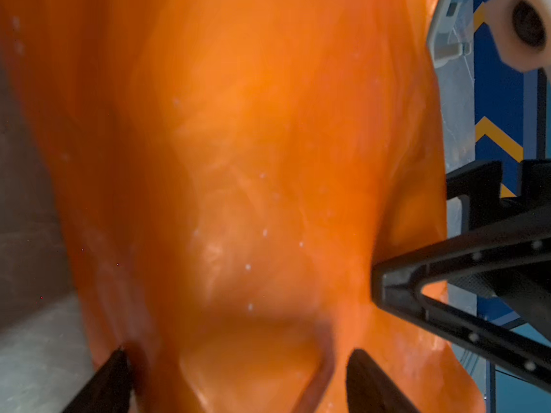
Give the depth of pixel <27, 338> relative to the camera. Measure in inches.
4.1 inches

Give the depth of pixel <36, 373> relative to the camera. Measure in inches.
4.2 inches

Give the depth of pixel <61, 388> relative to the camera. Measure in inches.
4.5 inches

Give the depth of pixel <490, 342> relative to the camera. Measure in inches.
5.0 inches

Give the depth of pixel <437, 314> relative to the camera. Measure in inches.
5.0 inches

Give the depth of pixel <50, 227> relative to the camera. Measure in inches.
4.1 inches

